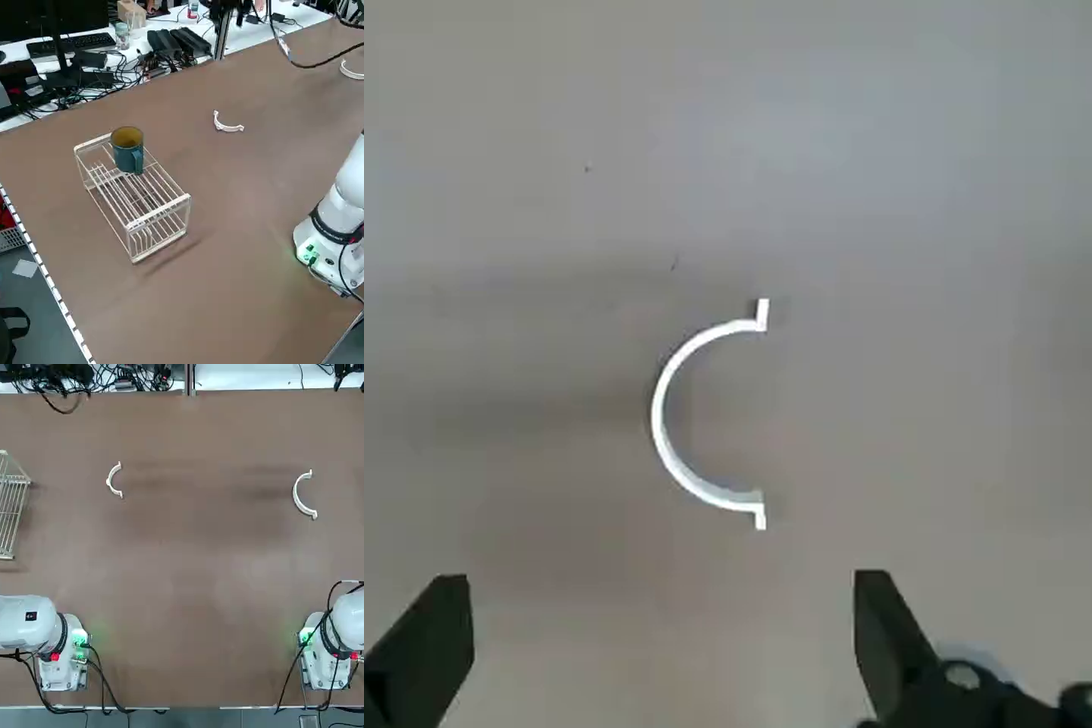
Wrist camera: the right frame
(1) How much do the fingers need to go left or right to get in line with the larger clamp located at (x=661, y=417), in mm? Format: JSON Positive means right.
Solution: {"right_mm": -29}
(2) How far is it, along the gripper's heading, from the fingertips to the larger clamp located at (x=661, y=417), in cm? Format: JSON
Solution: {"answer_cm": 38.0}
